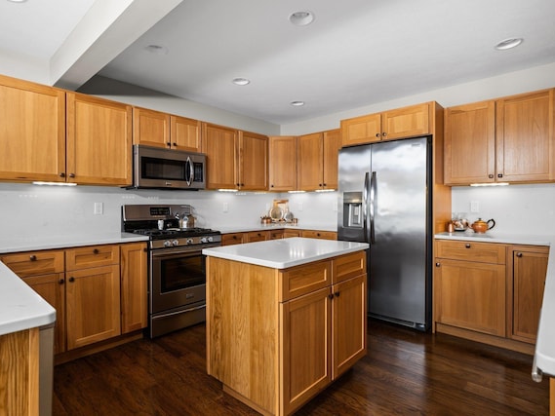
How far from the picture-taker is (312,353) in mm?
1927

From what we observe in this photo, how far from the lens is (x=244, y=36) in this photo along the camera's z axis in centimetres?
250

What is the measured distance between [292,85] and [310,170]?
1348 millimetres

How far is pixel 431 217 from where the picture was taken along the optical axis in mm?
3196

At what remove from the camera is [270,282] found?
178 cm

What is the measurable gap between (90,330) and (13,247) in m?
0.88

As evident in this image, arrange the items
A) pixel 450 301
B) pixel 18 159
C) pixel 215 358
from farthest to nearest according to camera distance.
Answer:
pixel 450 301, pixel 18 159, pixel 215 358

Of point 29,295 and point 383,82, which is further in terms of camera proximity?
point 383,82

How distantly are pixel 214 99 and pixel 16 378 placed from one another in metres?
3.65

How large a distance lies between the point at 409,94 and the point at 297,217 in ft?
7.68

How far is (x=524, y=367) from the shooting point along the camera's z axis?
2461 millimetres

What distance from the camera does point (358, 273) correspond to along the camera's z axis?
2345 mm

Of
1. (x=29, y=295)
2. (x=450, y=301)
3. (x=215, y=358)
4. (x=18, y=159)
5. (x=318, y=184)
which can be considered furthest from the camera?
(x=318, y=184)

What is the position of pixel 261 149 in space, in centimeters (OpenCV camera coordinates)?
(-22, -83, 461)

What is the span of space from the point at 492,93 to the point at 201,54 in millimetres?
2872

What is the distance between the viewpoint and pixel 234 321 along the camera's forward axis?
1.99m

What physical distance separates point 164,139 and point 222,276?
6.60ft

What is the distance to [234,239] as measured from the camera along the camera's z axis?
152 inches

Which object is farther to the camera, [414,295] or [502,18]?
[414,295]

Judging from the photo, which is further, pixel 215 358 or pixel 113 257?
pixel 113 257

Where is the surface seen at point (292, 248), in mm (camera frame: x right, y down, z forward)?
(98, 275, 2189)

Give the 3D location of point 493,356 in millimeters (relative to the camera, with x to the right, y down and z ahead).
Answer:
(1769, 1217, 2667)

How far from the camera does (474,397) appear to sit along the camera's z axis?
2.07 m
